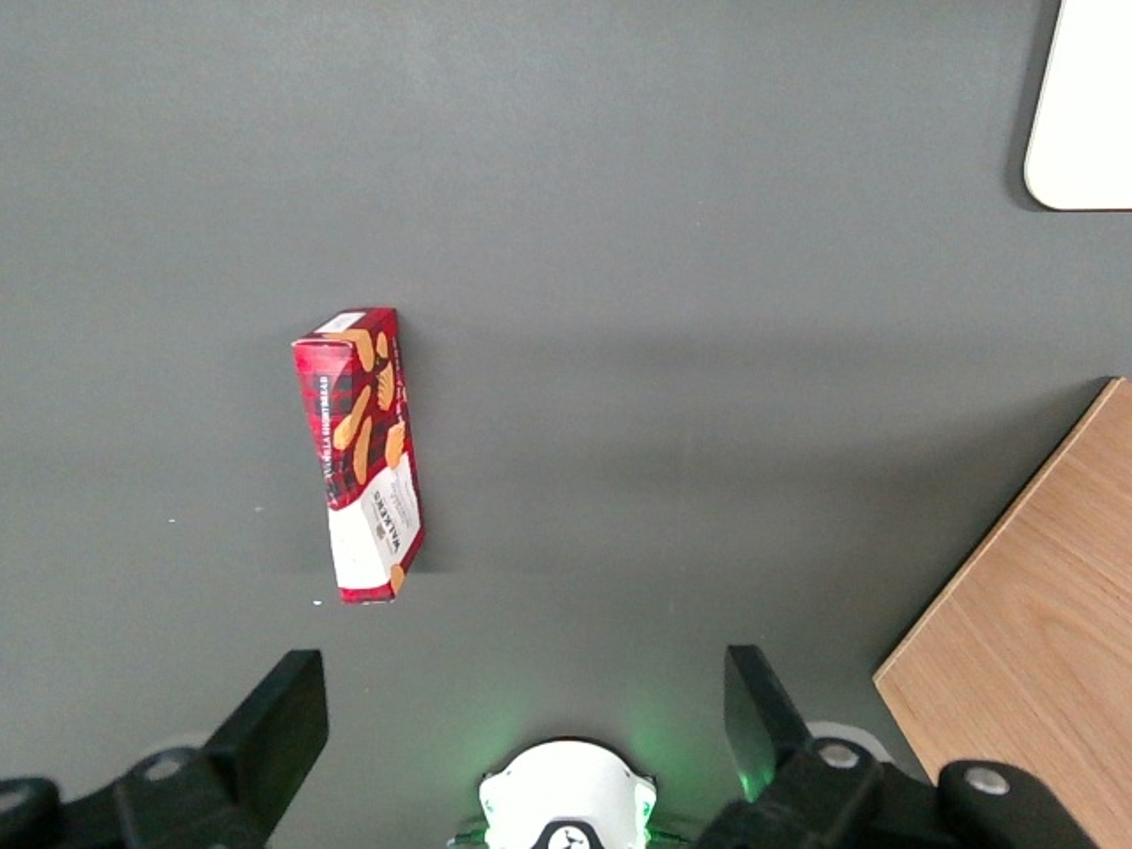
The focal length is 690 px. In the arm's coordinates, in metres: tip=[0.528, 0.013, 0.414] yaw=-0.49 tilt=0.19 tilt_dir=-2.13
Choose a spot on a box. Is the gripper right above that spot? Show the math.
Box: at (359, 455)
Going straight down, the gripper lands at: (559, 317)
Gap right in the picture ≈ -0.149 m
Gap up in the picture ≈ -0.088 m
Picture right, in the arm's axes = (cos(yaw), sin(yaw)) = (cos(-0.49), sin(-0.49)) = (0.882, -0.471)
Picture up, in the arm's axes = (-sin(yaw), cos(yaw)) = (0.471, 0.882)
Move = gap right × picture right + gap up × picture up = -0.149 × (0.882, -0.471) + (-0.088) × (0.471, 0.882) = (-0.173, -0.007) m
Goal = tip + move = (0.528, 0.013) + (-0.173, -0.007) = (0.355, 0.006) m
Distance to move = √((-0.173)² + (-0.007)²) = 0.173 m
Lined up (within 0.02 m)? 0.173 ≥ 0.02, so no
